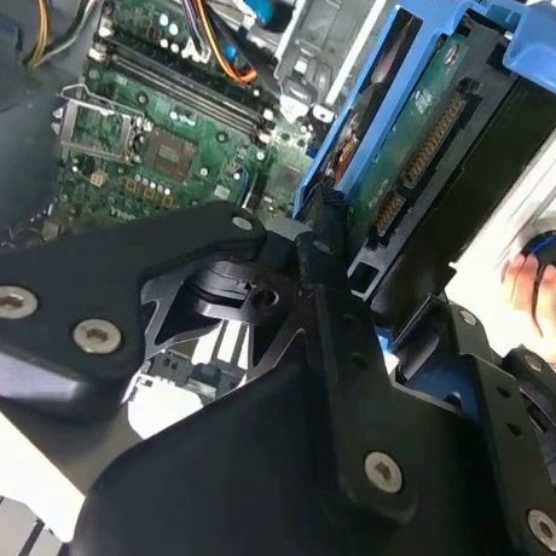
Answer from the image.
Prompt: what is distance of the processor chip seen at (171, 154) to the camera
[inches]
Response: About 17.5 in

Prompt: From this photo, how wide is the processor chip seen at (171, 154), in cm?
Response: About 4.2 cm

